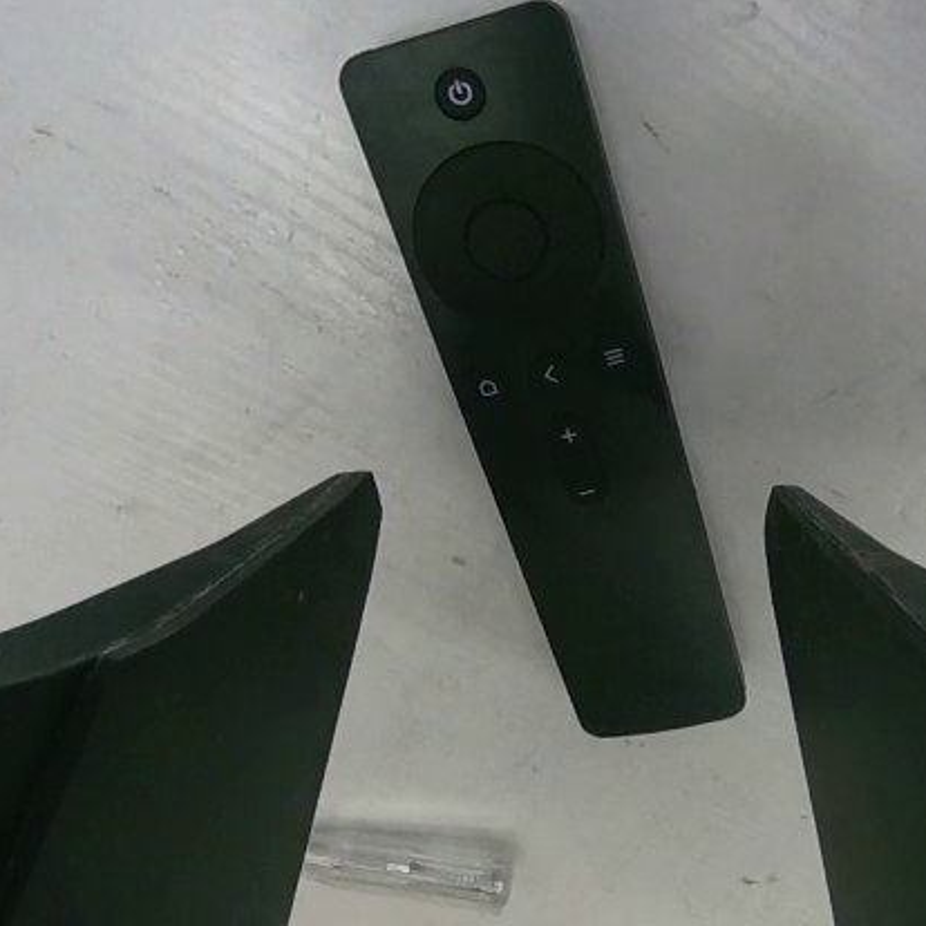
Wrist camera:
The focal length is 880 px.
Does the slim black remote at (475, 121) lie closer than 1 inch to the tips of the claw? nope
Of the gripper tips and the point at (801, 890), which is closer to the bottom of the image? the point at (801, 890)
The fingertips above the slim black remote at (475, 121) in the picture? nope
